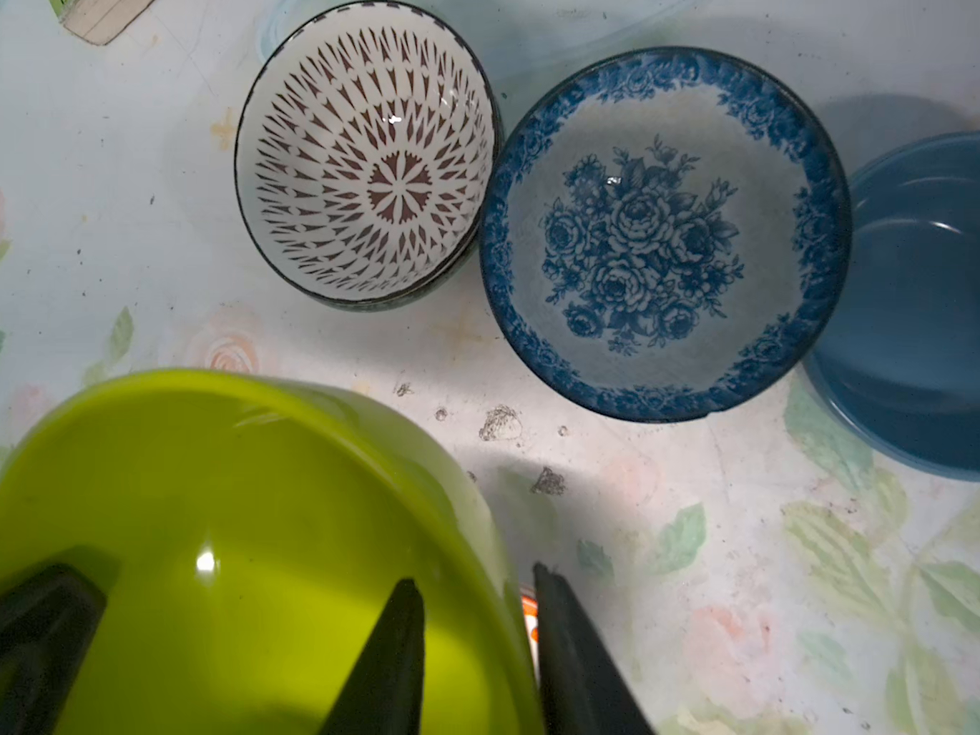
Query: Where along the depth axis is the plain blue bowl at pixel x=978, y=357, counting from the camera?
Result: 20 cm.
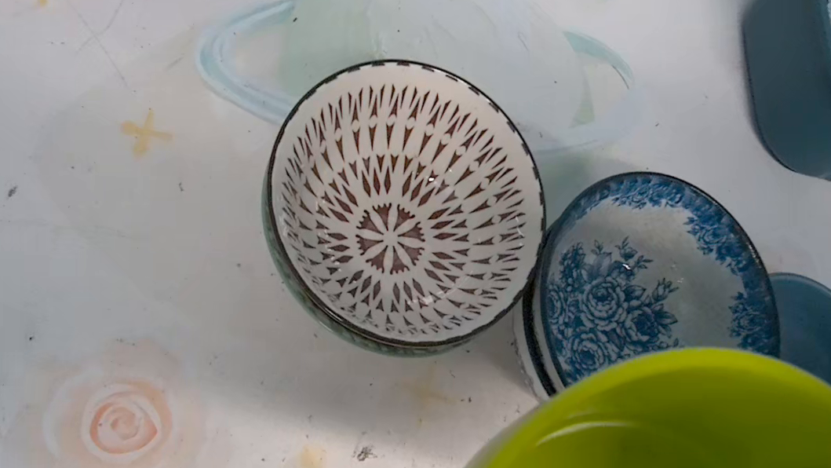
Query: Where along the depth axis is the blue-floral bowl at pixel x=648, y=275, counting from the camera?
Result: 27 cm.
